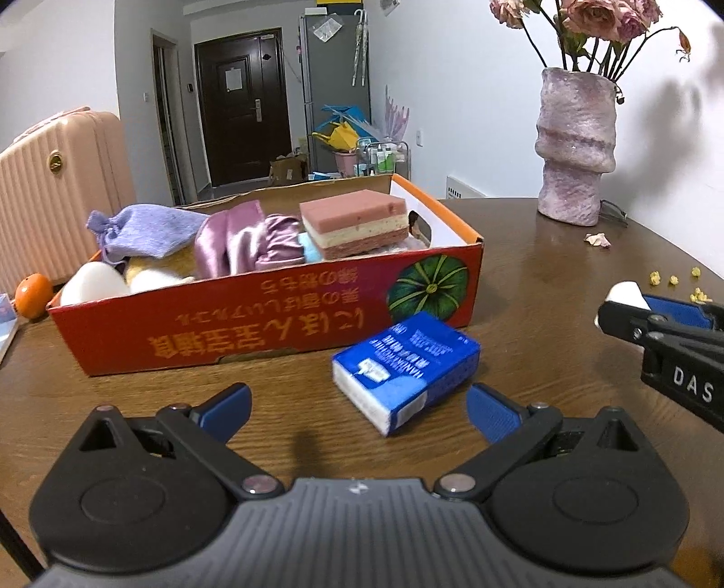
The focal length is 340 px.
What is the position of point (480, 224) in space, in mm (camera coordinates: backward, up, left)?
(-435, 107, -164)

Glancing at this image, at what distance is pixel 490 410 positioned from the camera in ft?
0.382

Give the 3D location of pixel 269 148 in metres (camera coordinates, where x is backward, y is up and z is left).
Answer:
(-4.172, 2.103, 1.237)

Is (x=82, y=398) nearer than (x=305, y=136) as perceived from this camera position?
Yes

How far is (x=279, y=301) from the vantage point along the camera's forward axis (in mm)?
207

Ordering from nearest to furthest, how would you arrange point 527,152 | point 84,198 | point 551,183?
point 84,198, point 551,183, point 527,152

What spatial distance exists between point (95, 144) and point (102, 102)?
2.467 metres

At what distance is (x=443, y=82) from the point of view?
1220mm

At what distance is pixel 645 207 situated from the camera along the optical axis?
0.459 metres

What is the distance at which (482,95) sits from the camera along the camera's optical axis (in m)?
0.968

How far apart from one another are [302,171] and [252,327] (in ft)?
13.217

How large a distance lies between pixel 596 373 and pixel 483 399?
143mm

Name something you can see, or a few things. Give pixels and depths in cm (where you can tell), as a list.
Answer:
- red cardboard box (271, 317): 21.3 cm
- lilac pouch (149, 231): 23.9 cm
- pink layered sponge (352, 222): 24.2 cm
- pink suitcase (49, 190)
- blue tissue pack (407, 367): 18.3 cm
- purple satin cloth (235, 244): 20.7 cm

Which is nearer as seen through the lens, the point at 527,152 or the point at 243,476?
the point at 243,476

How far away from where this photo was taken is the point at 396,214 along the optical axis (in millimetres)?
250

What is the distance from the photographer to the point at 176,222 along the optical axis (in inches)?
10.31

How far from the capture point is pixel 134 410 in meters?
0.189

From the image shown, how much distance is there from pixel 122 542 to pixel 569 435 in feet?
0.359
